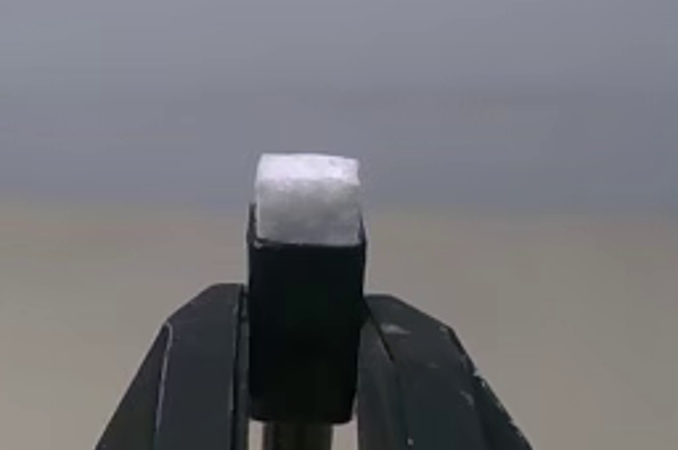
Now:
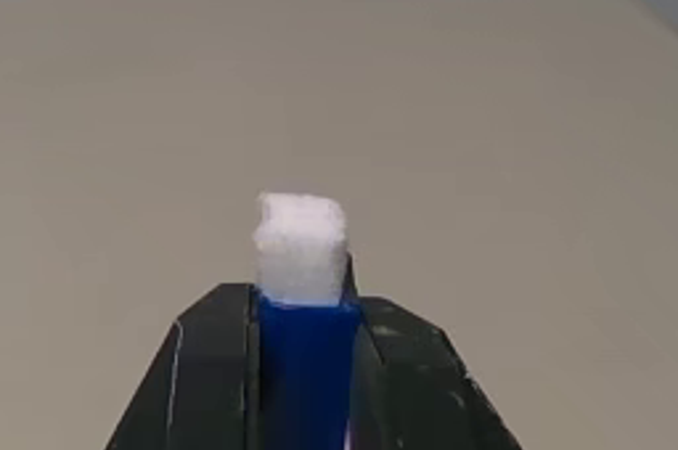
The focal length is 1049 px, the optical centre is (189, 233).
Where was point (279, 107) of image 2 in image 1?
[634, 367]
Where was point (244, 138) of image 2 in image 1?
[594, 394]
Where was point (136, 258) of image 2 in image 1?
out of view
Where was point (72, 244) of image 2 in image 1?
out of view
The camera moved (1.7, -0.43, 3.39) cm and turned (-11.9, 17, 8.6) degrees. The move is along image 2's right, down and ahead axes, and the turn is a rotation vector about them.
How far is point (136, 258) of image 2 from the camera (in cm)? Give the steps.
In image 1: out of view, so can't triangulate
Estimated depth ≈ 54.7 cm
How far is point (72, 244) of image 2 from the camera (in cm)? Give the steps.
In image 1: out of view, so can't triangulate
Estimated depth ≈ 56.2 cm
